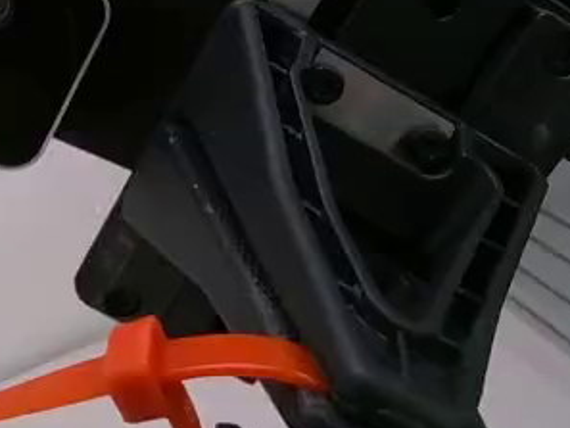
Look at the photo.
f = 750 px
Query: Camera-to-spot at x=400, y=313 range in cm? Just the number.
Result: 8.7
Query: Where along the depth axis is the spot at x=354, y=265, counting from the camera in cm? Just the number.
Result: 8.9
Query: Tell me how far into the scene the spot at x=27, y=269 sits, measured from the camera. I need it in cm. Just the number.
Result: 88.0
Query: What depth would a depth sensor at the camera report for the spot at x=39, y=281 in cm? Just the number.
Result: 89.2
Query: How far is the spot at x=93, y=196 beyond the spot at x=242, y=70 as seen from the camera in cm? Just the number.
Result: 75.5
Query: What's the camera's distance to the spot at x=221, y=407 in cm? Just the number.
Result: 76.8
